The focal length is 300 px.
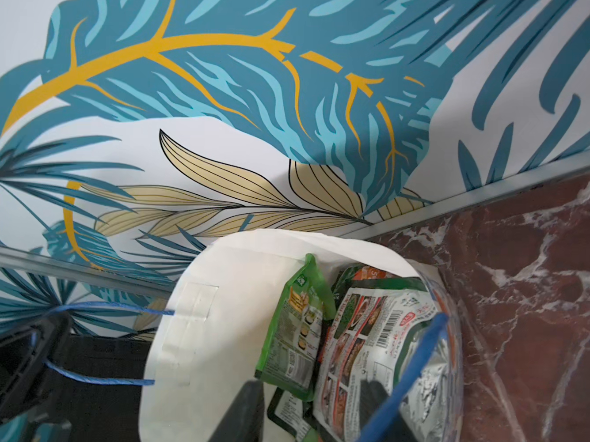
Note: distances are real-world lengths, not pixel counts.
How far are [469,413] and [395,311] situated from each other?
18.6cm

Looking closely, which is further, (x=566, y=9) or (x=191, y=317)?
(x=191, y=317)

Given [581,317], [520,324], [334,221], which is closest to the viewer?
[581,317]

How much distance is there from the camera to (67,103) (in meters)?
0.349

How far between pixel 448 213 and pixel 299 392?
0.320 metres

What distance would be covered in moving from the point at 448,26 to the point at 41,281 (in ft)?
3.005

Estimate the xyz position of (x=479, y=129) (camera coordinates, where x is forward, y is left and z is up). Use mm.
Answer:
(345, -221, 102)

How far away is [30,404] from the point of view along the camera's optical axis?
29.9 cm

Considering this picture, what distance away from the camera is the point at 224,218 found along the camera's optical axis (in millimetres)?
547

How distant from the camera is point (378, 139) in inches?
14.49

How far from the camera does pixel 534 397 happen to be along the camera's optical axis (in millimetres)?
303

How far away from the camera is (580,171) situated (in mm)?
345

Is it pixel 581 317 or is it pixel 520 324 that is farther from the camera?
pixel 520 324

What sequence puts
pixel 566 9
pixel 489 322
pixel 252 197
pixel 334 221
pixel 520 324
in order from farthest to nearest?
pixel 334 221 > pixel 252 197 > pixel 489 322 > pixel 520 324 > pixel 566 9

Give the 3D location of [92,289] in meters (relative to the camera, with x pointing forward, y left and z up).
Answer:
(0.801, 0.524, -0.166)

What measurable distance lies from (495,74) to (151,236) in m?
0.617

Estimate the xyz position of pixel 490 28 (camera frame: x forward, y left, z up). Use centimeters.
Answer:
(25.3, -17.1, 15.7)

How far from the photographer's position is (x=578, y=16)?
0.240m

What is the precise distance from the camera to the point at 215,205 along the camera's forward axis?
51.4cm

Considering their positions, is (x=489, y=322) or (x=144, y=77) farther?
(x=489, y=322)

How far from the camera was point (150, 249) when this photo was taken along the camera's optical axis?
674mm

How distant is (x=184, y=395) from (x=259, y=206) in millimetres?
276

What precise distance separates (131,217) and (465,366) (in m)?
0.575
